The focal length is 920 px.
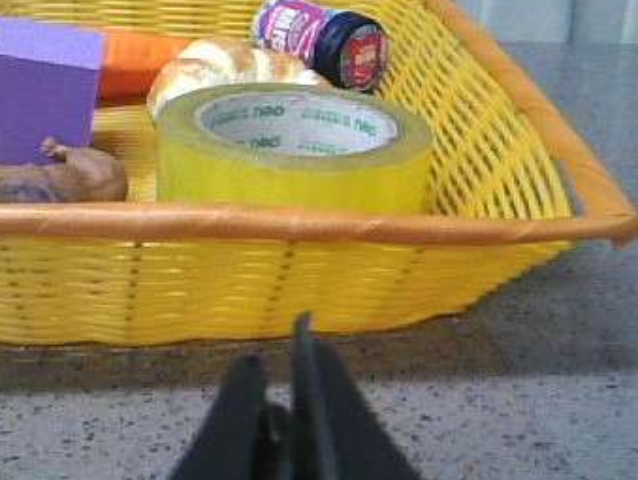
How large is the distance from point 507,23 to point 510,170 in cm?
43.6

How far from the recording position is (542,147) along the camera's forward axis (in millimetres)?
343

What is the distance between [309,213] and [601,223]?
0.09 metres

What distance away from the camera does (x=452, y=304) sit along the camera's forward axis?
32.8 centimetres

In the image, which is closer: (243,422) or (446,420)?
(243,422)

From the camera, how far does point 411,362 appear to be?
12.50 inches

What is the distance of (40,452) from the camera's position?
268 millimetres

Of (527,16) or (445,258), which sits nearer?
(445,258)

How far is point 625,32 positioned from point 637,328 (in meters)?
0.49

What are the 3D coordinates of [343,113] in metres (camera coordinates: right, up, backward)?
(0.011, 0.055, -0.404)

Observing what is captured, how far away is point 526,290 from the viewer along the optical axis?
1.208 ft

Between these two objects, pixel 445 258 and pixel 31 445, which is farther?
pixel 445 258

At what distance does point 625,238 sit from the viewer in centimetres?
29.0

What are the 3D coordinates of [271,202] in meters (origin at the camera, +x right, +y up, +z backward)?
(-0.016, 0.013, -0.323)

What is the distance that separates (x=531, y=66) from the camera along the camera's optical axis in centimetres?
68.7

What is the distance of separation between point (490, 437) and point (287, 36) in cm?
32.5

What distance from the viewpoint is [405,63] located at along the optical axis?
53.4 cm

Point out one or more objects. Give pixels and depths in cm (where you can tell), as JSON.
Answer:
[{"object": "tape", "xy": [294, 177], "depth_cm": 32.1}, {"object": "small jar", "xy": [326, 42], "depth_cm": 52.7}, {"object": "carrot", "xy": [147, 59], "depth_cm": 51.6}, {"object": "yellow basket", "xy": [164, 221], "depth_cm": 26.7}, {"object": "purple box", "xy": [27, 85], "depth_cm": 40.4}, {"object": "bread roll", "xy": [221, 72]}]
